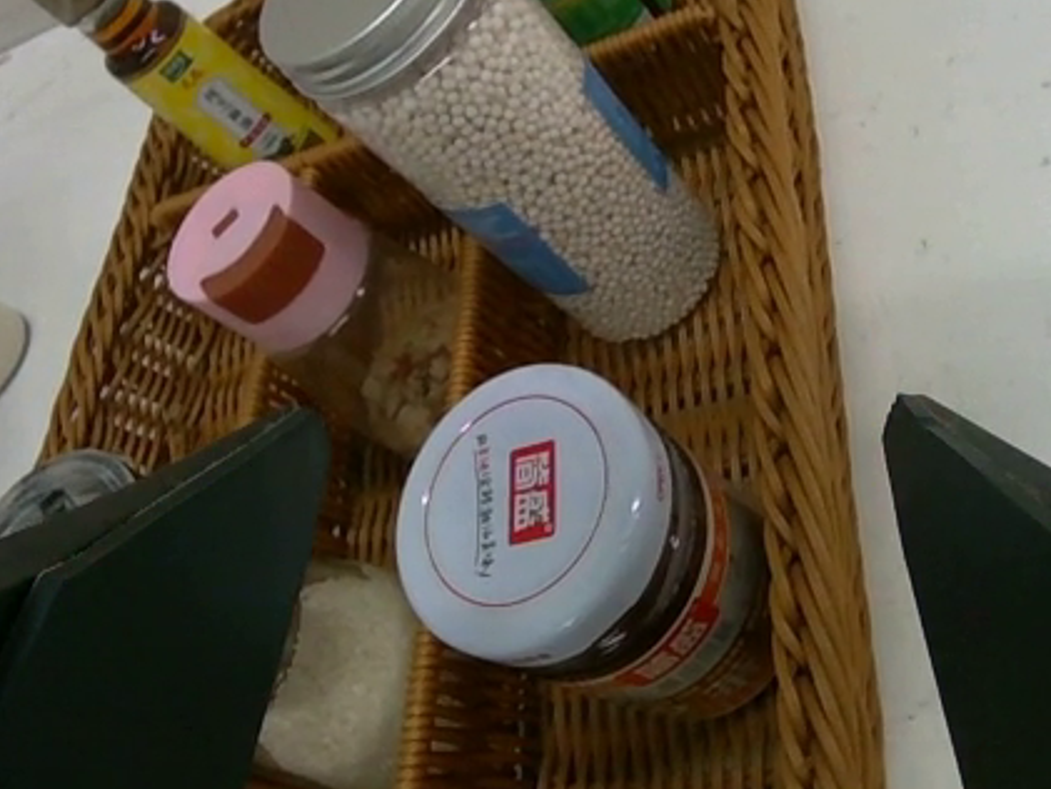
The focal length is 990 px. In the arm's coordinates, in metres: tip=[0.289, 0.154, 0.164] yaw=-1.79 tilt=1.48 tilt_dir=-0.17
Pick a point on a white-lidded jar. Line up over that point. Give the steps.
White-lidded jar: pixel (572, 555)
Going straight down, the gripper lands at: (800, 580)
Offset right in the picture ≈ -0.030 m
Offset up in the picture ≈ -0.004 m
Picture right, in the arm's axes = (cos(yaw), sin(yaw)) = (cos(-1.79), sin(-1.79)) = (-0.217, -0.976)
Picture up, in the arm's axes = (-sin(yaw), cos(yaw)) = (0.976, -0.217)
Move = offset right × picture right + offset up × picture up = -0.030 × (-0.217, -0.976) + (-0.004) × (0.976, -0.217) = (0.003, 0.030) m
New position = tip + move = (0.289, 0.154) + (0.003, 0.030) = (0.292, 0.184) m
Distance to move = √(0.003² + 0.030²) = 0.030 m
Lined up before moving (within 0.02 m)? 0.030 ≥ 0.02, so no
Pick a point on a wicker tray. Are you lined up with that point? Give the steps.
Wicker tray: pixel (527, 780)
Going straight down, the gripper lands at: (800, 580)
Offset right in the picture ≈ -0.099 m
Offset up in the picture ≈ -0.027 m
Picture right, in the arm's axes = (cos(yaw), sin(yaw)) = (cos(-1.79), sin(-1.79)) = (-0.217, -0.976)
Picture up, in the arm's axes = (-sin(yaw), cos(yaw)) = (0.976, -0.217)
Move = offset right × picture right + offset up × picture up = -0.099 × (-0.217, -0.976) + (-0.027) × (0.976, -0.217) = (-0.005, 0.102) m
New position = tip + move = (0.289, 0.154) + (-0.005, 0.102) = (0.284, 0.256) m
Distance to move = √((-0.005)² + 0.102²) = 0.102 m
Lined up (within 0.02 m)? 0.102 ≥ 0.02, so no
